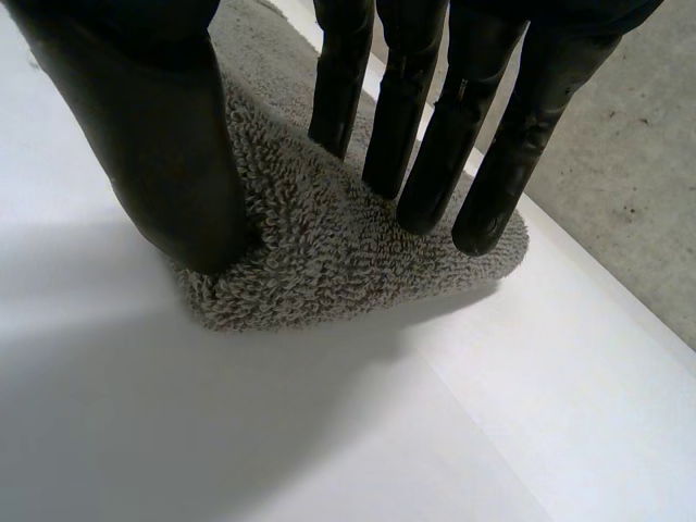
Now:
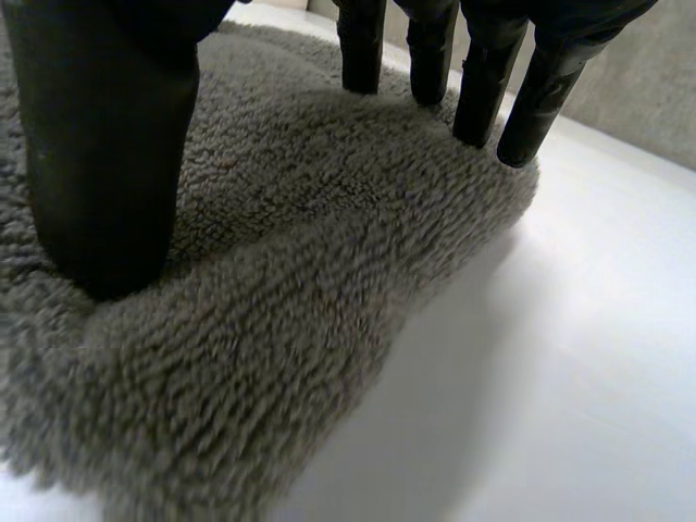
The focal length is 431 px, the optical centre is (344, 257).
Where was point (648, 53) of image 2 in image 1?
[565, 127]
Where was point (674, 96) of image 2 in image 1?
[575, 170]
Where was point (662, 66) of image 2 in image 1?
[573, 142]
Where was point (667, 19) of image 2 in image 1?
[585, 103]
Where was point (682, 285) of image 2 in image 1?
[530, 322]
